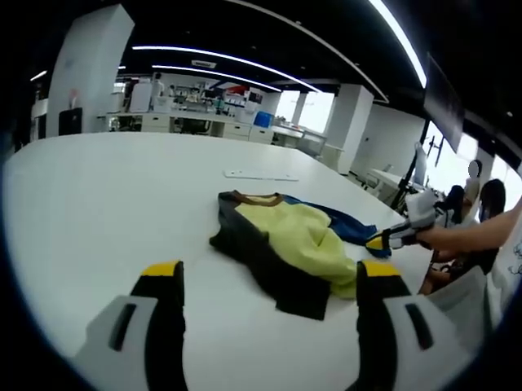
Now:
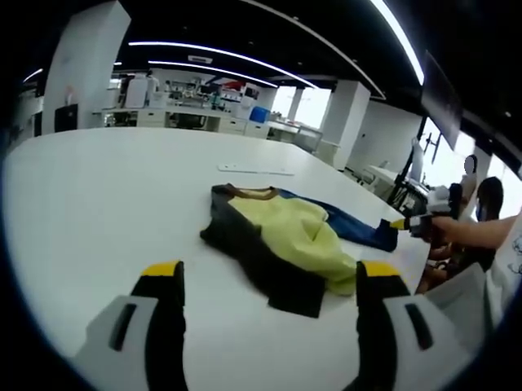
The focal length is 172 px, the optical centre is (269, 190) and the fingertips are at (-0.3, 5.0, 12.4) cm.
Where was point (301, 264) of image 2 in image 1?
[307, 269]
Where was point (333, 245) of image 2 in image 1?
[338, 250]
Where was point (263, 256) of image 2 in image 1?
[270, 261]
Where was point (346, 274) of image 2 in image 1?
[350, 278]
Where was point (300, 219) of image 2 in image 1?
[306, 225]
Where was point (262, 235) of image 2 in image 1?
[269, 241]
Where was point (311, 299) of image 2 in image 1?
[316, 303]
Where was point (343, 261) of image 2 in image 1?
[348, 266]
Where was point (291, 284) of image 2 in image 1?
[297, 288]
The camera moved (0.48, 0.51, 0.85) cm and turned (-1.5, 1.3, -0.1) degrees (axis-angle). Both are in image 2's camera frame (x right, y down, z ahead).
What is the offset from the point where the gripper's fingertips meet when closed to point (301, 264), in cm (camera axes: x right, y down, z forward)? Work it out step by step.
Match in image 1: (307, 269)
Lens distortion: small
With the camera's turn undone = (307, 269) rotated by (1.5, -1.3, 0.1) degrees = (302, 263)
Disparity in x = 302 - 301 = 1 px, too small to triangulate
Estimated depth ≈ 20.7 cm
Right of the camera ≈ 4.2 cm
Down from the camera ≈ 9.6 cm
From the fingertips = (right, down, depth) - fingertips = (4.2, 9.6, 20.7) - (-0.3, 5.0, 12.4) = (4.5, 4.6, 8.3) cm
Would closing now pinch that exact spot? no
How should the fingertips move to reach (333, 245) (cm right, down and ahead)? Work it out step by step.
Match in image 1: (338, 250)
Lens distortion: small
With the camera's turn undone = (338, 250) rotated by (1.5, -1.3, 0.1) degrees = (333, 245)
Disparity in x = 333 - 333 = 0 px, too small to triangulate
Estimated depth ≈ 24.4 cm
Right of the camera ≈ 10.1 cm
Down from the camera ≈ 8.5 cm
From the fingertips = (right, down, depth) - fingertips = (10.1, 8.5, 24.4) - (-0.3, 5.0, 12.4) = (10.4, 3.5, 12.0) cm
Would closing now pinch that exact spot? no
